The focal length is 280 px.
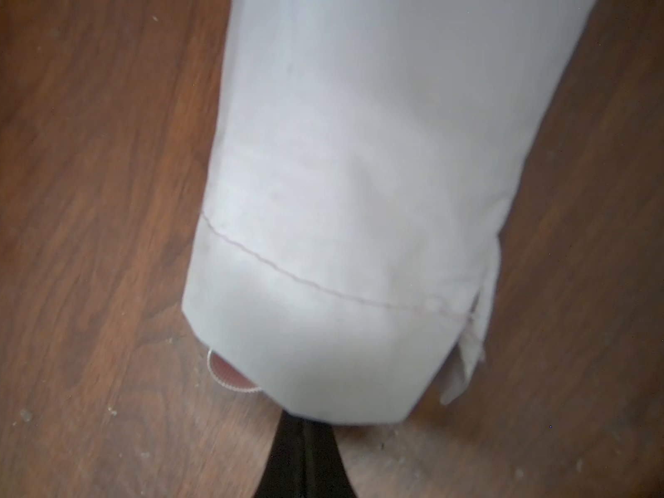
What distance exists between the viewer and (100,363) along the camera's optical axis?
0.342 ft

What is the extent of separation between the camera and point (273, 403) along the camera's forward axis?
0.097 metres

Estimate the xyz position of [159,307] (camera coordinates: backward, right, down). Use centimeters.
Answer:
(-9.8, -6.4, 2.0)

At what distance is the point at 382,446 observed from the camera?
0.096m

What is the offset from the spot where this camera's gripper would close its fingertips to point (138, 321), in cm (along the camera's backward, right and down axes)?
(-0.5, -6.6, -2.4)

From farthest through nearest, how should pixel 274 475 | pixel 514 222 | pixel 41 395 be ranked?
pixel 41 395, pixel 514 222, pixel 274 475

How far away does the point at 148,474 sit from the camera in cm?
10.9

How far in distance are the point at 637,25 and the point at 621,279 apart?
60 mm

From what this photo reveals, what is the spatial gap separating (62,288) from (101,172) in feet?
0.154

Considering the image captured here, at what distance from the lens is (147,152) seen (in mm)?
90

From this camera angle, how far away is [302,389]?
0.301 feet

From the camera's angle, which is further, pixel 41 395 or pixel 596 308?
pixel 41 395

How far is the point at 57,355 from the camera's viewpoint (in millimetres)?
106

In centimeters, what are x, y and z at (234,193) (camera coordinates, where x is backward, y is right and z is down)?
(-8.6, -3.1, -1.6)

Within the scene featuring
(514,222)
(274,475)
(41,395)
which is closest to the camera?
(274,475)

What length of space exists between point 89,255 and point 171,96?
0.063m

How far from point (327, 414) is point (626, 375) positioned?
0.087 metres

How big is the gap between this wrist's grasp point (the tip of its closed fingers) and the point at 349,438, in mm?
16

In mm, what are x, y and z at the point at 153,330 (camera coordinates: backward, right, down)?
(-100, -67, 29)

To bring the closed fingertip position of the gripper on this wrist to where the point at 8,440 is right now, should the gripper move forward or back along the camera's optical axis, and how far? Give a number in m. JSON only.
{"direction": "forward", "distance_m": 0.020}

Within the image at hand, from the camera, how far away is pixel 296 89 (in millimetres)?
75

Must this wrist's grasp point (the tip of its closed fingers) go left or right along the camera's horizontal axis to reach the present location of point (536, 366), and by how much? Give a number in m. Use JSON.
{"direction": "right", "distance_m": 0.067}

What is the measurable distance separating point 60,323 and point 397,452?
0.445ft

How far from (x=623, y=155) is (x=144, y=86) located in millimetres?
141

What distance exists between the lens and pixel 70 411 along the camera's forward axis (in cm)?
10.9

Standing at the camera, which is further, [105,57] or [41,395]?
[41,395]
